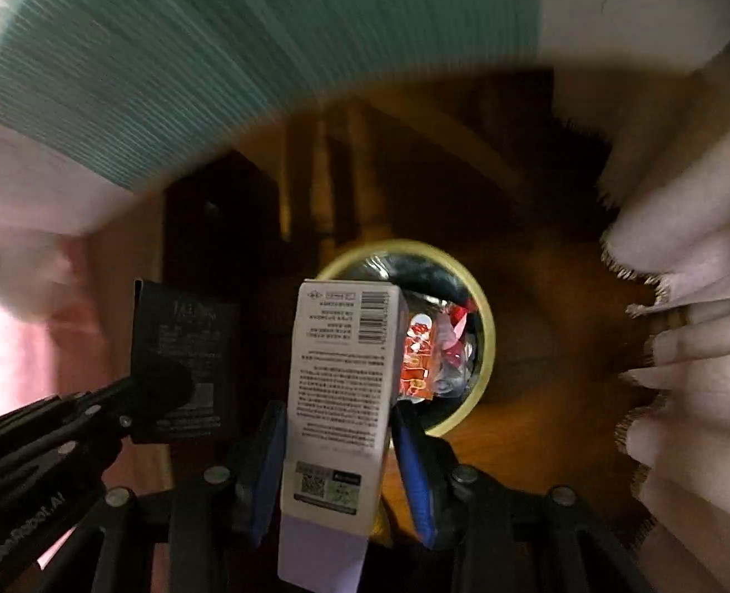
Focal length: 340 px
Is the surface at (342, 527) nearer the camera than the surface at (462, 183), or is it the reverse?
Answer:
the surface at (342, 527)
distance the surface at (342, 527) and the surface at (290, 130)
Answer:
approximately 89.3 cm
Give the 3D distance separating the wooden table leg at (338, 172) and the surface at (445, 425).
Answer:
approximately 59.2 cm
Is the wooden table leg at (338, 172) farther from the camera than the surface at (562, 295), or is it the other way around?
Answer:
the wooden table leg at (338, 172)
Could you check which is nearer to the camera, the surface at (290, 130) or the surface at (336, 413)?
Answer:
the surface at (336, 413)
Which is nearest the camera out of the surface at (445, 425) and the surface at (537, 274)?
Answer:
the surface at (445, 425)
How far off is the surface at (562, 295) from the surface at (336, 413)?
Answer:
approximately 55.7 cm
